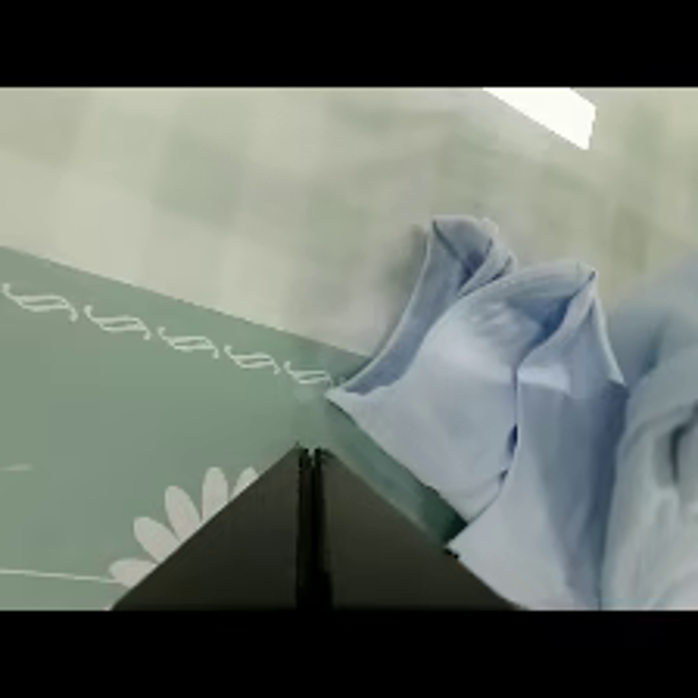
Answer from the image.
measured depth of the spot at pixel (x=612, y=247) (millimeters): 519
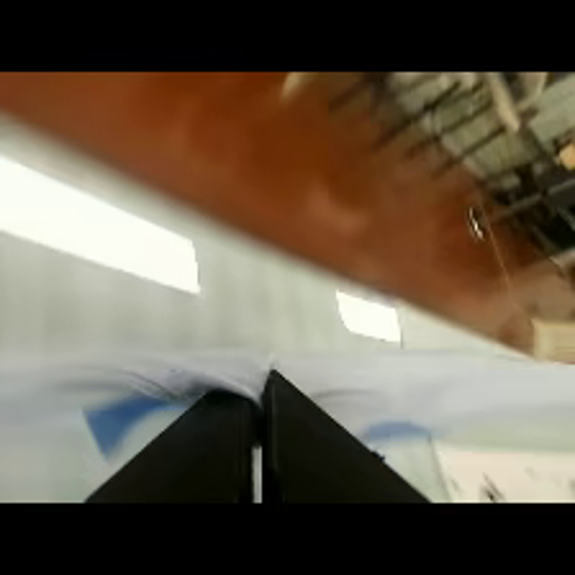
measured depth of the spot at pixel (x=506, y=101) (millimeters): 3885
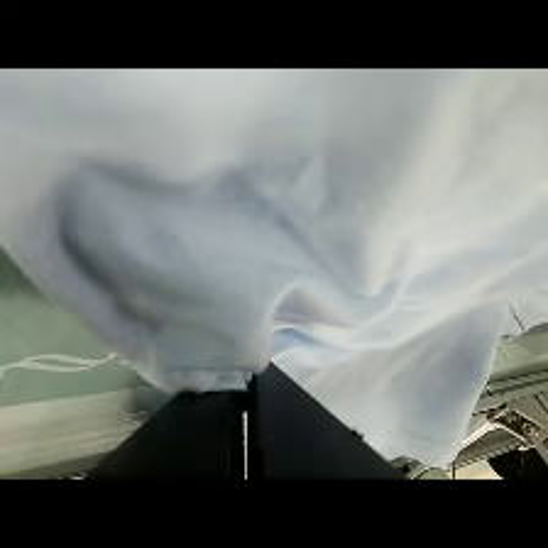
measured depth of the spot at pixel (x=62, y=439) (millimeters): 197
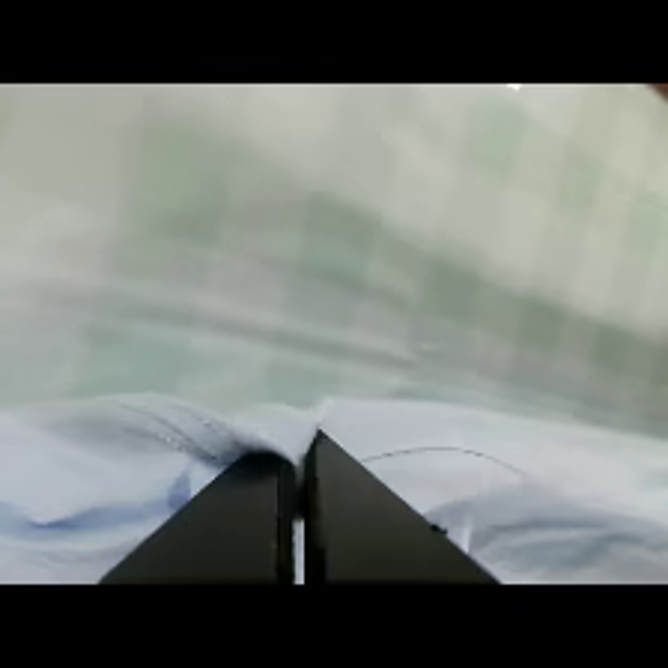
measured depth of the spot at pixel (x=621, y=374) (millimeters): 465
